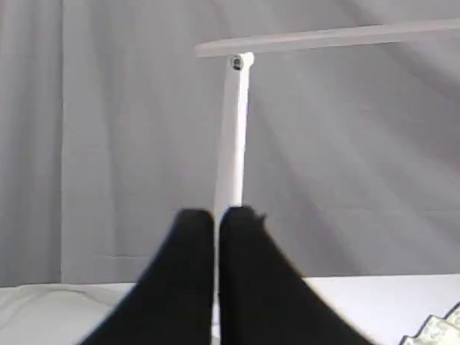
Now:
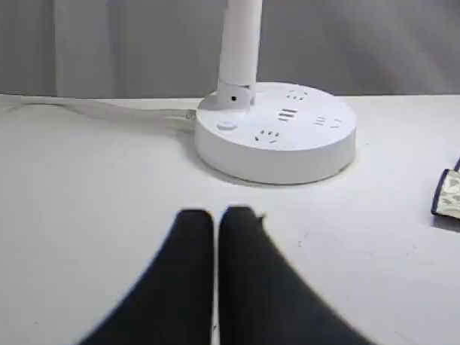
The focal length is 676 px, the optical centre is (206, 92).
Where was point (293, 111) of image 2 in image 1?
hidden
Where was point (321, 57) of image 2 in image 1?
[301, 199]
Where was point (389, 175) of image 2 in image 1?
out of view
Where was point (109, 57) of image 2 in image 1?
[110, 203]
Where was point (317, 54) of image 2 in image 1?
[297, 196]
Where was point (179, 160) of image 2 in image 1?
out of view
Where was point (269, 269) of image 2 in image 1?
on the gripper
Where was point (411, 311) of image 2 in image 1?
out of view
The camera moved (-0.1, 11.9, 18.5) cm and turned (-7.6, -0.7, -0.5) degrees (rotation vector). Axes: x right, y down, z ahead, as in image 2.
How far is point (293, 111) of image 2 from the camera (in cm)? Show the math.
In image 1: hidden, so can't triangulate
Depth ~ 60.9 cm
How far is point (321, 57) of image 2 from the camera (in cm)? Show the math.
In image 1: (301, 199)
Lens distortion: small
With the camera's turn undone = (301, 199) rotated by (7.6, 0.7, 0.5) degrees = (308, 109)
Disparity in y = 109 - 57 = 52 px
Pixels from centre = 109 - 92 = 17 px
Depth = (focal length * move down - pixels from centre * move ahead) / disparity = (676 * 11.9 - 17 * 18.5) / 52 = (8044.4 - 314.5) / 52 = 7729.9 / 52 = 148.7 cm
